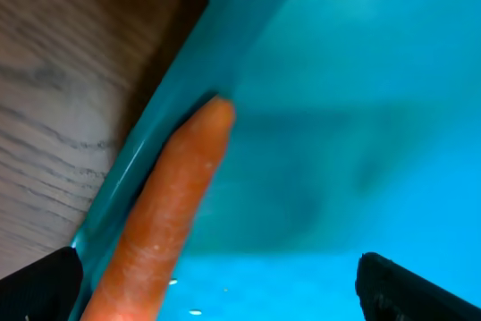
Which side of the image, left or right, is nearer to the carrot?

Left

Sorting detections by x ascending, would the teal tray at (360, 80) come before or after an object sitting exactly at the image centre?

After

